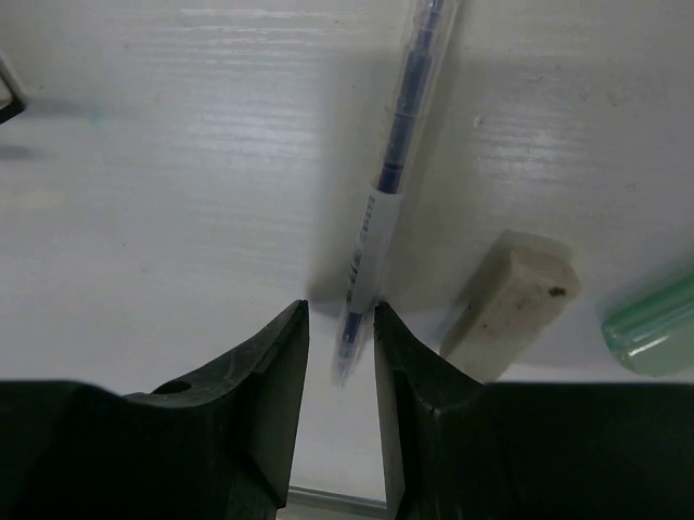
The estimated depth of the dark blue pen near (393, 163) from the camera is 0.11 meters.
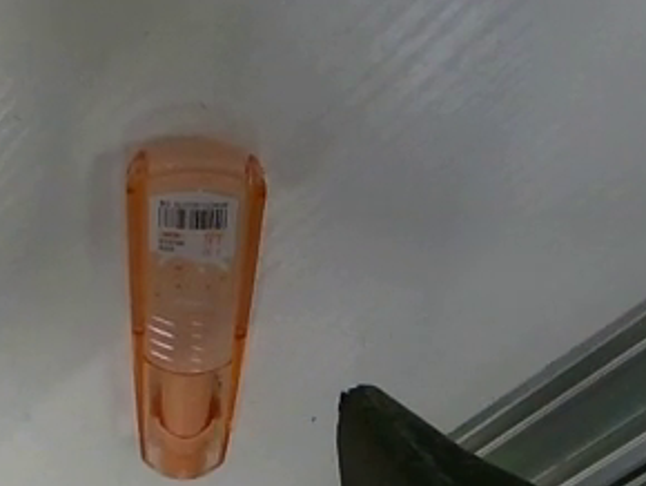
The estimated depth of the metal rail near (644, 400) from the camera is 0.24 meters.
